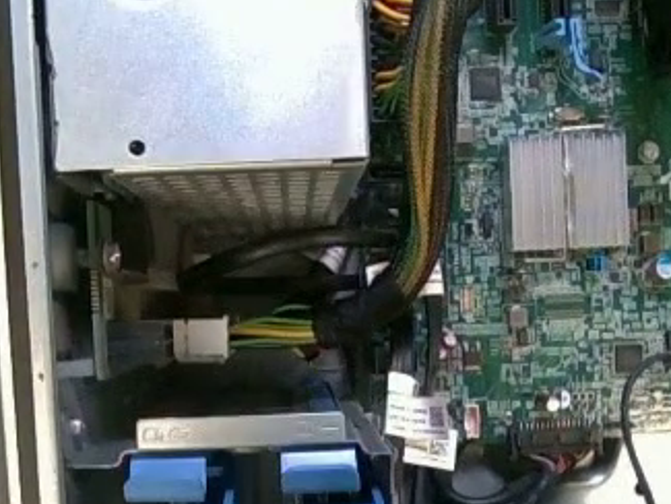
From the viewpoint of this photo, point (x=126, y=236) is 199 millimeters away.
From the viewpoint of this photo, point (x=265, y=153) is 164 millimeters away.
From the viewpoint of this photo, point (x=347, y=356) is 295 millimeters away.
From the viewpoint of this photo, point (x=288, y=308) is 248 millimeters away.
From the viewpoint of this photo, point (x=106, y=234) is 193 millimeters away.
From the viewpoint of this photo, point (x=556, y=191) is 309 millimeters away.
